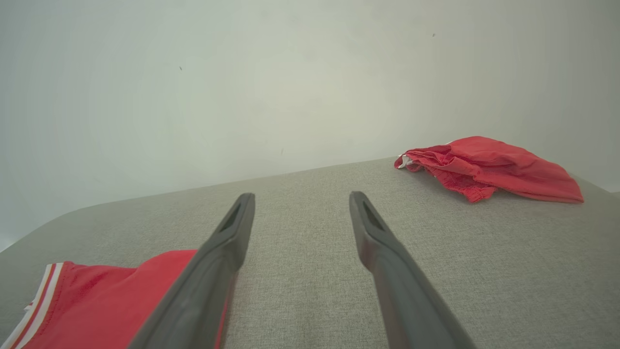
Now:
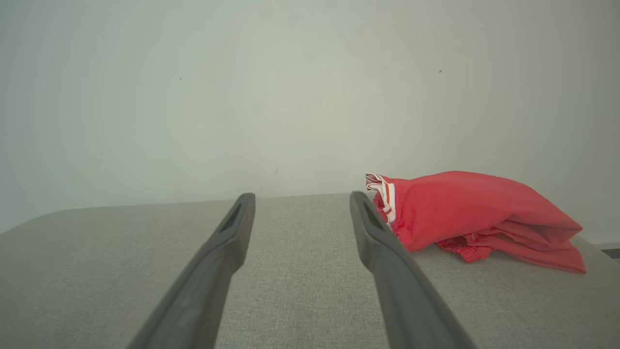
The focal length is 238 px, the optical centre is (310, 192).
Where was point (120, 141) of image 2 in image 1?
[129, 136]
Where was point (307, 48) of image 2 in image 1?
[300, 23]
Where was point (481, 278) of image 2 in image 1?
[485, 215]
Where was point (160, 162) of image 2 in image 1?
[169, 153]
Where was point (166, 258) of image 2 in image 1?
[193, 230]
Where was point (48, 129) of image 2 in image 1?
[57, 132]
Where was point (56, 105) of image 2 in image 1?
[63, 108]
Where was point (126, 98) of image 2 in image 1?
[129, 93]
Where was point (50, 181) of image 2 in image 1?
[65, 183]
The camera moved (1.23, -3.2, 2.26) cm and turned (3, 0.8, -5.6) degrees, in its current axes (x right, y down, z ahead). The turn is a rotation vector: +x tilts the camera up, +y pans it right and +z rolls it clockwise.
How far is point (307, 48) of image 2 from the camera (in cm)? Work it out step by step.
Match in image 1: (300, 23)
Lens distortion: small
With the camera's turn undone = (300, 23) rotated by (-3, -0.8, 5.6) degrees = (312, 41)
Disparity in y = 41 - 48 = -7 px, too small to triangulate
Depth ≈ 51.2 cm
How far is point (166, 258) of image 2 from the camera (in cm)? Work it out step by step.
Match in image 1: (193, 230)
Lens distortion: small
With the camera's turn undone = (193, 230) rotated by (-3, -0.8, 5.6) degrees = (184, 231)
Disparity in y = 231 - 258 = -27 px
Pixels from centre = 231 - 192 = 39 px
Depth = (focal length · move down - pixels from centre · move ahead) / disparity = (238 · (-3.2) - 39 · 2.26) / (-27) = (-761.6 - 88.14) / (-27) = -849.74 / (-27) = 31.5 cm
